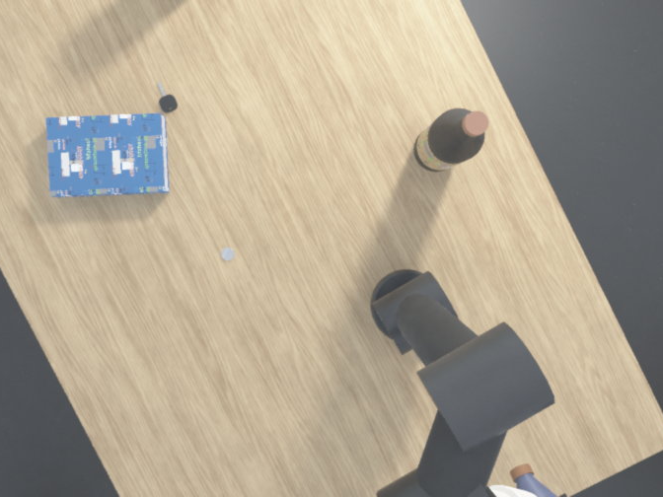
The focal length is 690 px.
Input: How far is the bottle located at [451, 139] from me, looking through this camera in centimeters? A rough figure will do. Leave out the unit.
Output: 95
Input: how far is it the spot at [86, 138] to the key located at [167, 101]
Give it in centimeters. A rough figure will do. Leave out the unit.
Output: 14
Input: Can you estimate how far the book located at [108, 155] is from the bottle located at [451, 139] in centimeters? A rough figure will do. Leave out the unit.
Output: 56
Input: Is the gap between the camera and the book located at [108, 155] smaller than 50 cm? True or false?
Output: false
